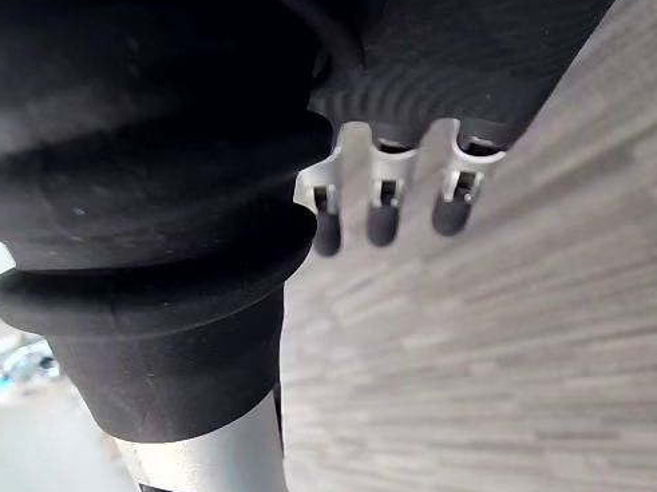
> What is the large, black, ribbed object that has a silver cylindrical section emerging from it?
It appears to be a flexible bellows-like cover on a robot arm or similar mechanism.
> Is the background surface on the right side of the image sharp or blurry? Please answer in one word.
Blurry
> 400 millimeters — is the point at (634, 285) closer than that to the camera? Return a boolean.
false
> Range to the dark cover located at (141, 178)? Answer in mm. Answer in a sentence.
I'd say 55 millimeters.
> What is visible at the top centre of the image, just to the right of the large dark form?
Part of a black robotic hand with fingers
